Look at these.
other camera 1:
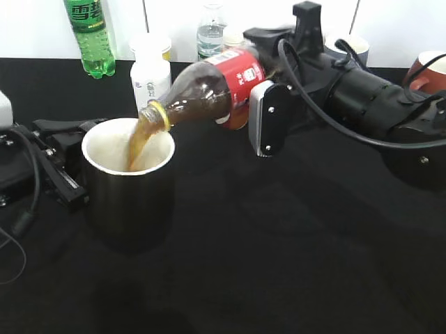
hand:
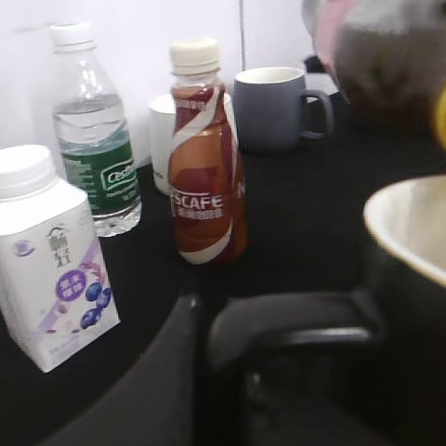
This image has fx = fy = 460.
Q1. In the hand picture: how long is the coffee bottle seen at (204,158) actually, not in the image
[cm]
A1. In the real world, the longest dimension of the coffee bottle seen at (204,158) is about 15.2 centimeters.

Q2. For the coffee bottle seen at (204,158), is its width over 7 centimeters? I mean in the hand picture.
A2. no

